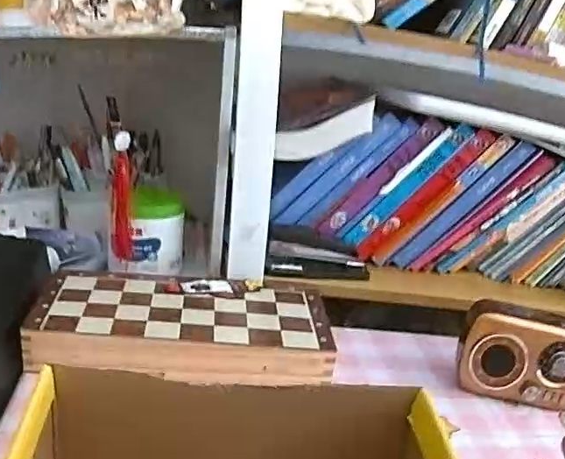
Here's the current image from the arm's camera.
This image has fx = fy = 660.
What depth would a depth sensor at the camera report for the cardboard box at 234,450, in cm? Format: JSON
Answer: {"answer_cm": 39.4}
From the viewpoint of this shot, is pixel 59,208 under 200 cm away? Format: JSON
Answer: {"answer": true}
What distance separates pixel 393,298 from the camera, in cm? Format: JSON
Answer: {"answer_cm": 75.6}
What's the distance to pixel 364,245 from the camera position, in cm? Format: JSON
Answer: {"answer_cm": 80.0}
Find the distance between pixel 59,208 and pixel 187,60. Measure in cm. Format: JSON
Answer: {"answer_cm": 27.1}
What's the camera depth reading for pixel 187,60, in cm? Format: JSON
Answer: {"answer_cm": 88.9}
